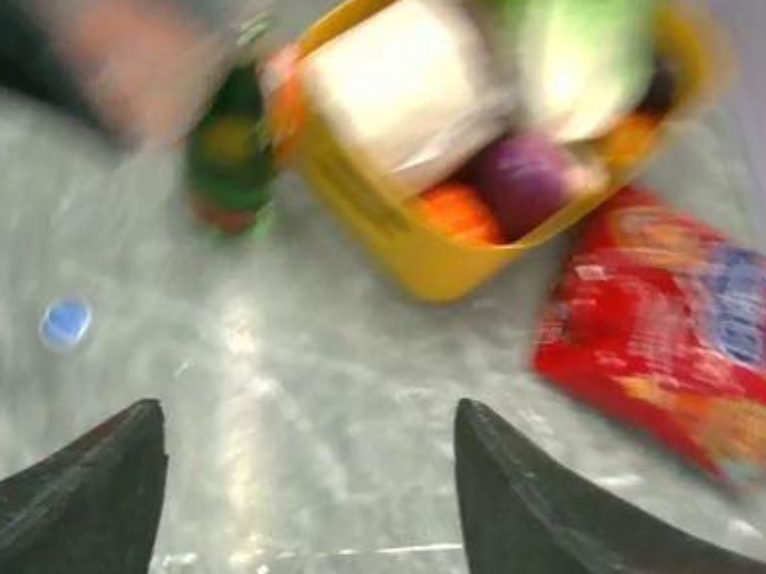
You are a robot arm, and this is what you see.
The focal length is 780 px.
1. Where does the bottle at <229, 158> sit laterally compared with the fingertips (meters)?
0.063 m left
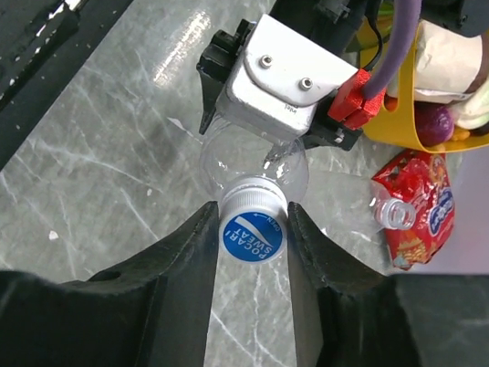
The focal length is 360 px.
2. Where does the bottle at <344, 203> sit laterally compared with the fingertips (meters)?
0.091 m right
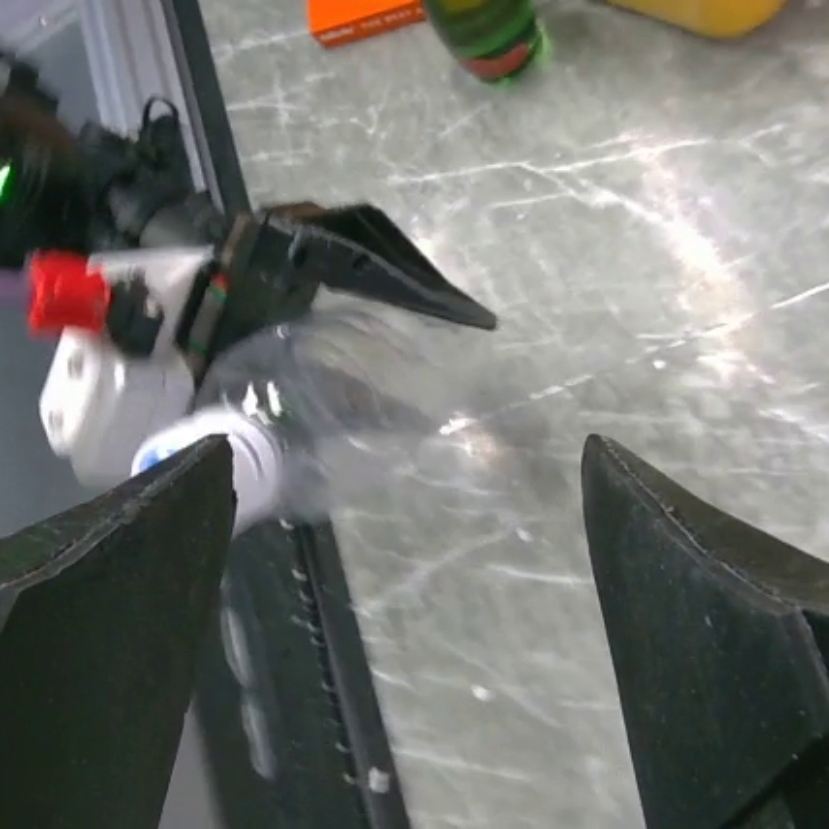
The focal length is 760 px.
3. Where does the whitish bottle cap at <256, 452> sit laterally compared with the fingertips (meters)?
0.043 m left
